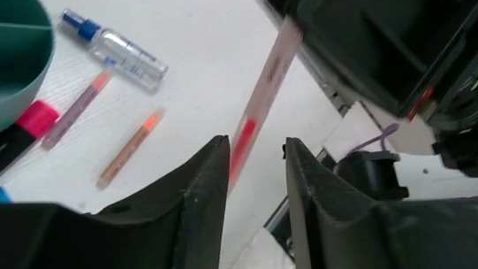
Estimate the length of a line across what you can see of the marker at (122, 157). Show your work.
Actual size ≈ 12.1 cm
Endpoints: (98, 187), (162, 108)
Apparent size = √((162 - 98)² + (187 - 108)²) = 102 px
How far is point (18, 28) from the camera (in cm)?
27.5
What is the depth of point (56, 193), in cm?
32.3
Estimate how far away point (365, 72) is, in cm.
15.7
